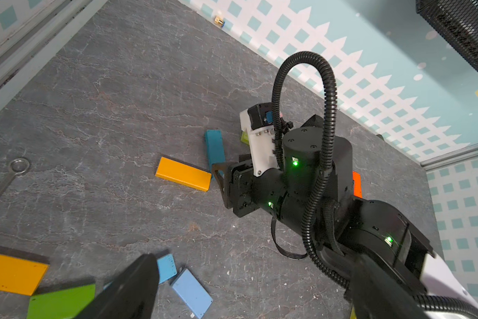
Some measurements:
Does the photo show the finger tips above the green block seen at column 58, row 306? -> Yes.
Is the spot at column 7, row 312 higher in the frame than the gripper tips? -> No.
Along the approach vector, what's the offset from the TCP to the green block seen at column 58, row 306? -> Around 91 mm to go.
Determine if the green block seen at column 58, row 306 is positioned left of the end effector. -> Yes
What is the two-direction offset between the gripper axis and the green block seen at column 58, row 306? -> It's 221 mm to the left and 191 mm down.
